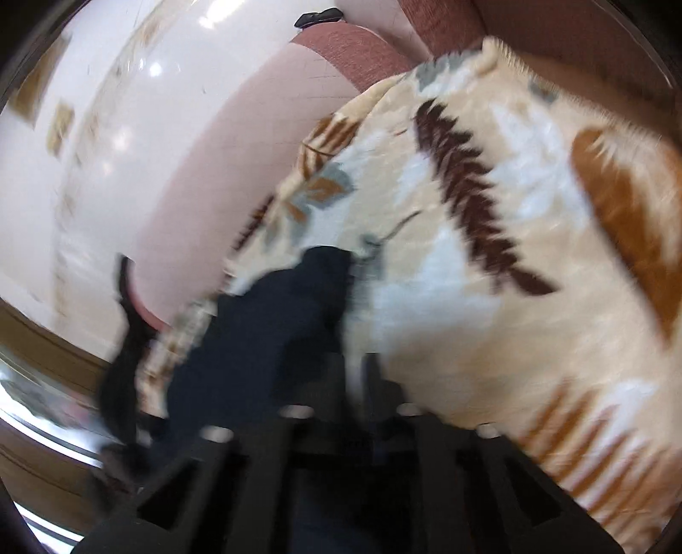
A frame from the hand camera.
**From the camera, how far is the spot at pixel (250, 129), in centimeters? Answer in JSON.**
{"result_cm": 30.0}

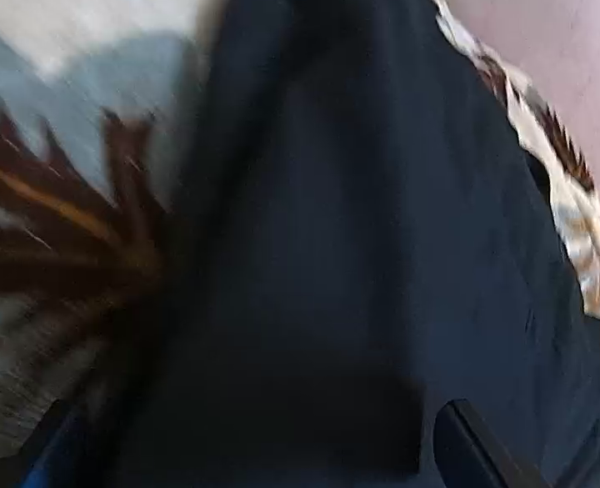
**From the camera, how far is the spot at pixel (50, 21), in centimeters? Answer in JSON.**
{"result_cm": 11.3}

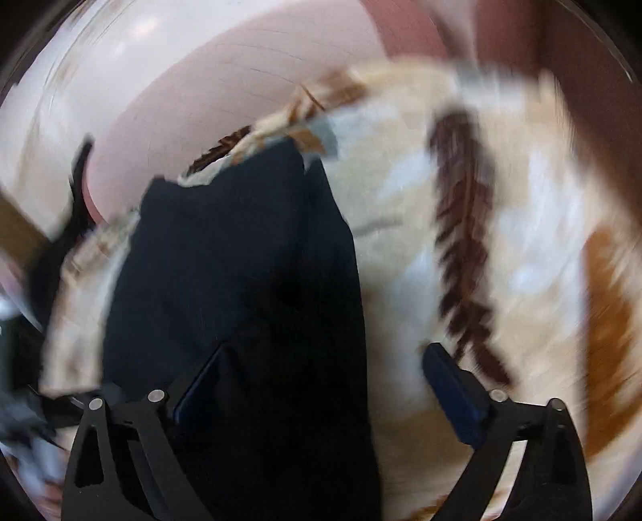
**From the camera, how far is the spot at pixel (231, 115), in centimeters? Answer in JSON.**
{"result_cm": 25.2}

